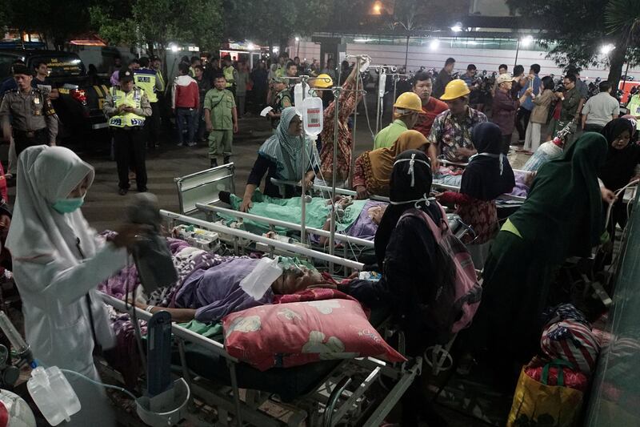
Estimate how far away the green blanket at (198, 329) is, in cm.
283.4
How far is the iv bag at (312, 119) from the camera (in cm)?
373.4
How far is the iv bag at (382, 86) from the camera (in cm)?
614.8
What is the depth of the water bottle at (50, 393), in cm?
183.3
